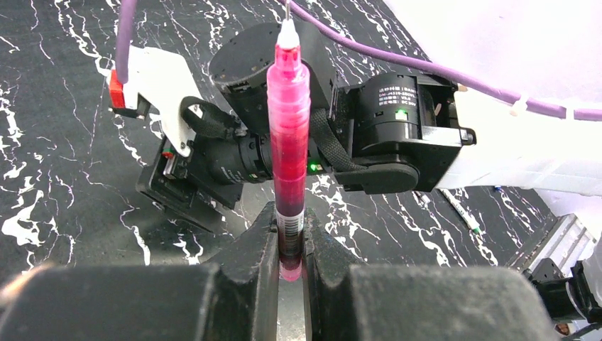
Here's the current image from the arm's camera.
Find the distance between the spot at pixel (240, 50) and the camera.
It's about 0.186 meters away.
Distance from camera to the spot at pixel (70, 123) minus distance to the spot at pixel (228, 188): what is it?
0.065 meters farther.
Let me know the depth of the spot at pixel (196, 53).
I'd say 0.483 meters.
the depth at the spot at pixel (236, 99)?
It's 0.187 meters away.
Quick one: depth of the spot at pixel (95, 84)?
About 0.393 meters from the camera.
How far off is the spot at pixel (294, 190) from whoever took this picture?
About 0.094 meters.
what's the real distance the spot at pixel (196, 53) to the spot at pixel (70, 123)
Somewhere around 0.211 meters.
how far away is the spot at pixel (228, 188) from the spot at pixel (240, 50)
My estimate is 0.143 meters.
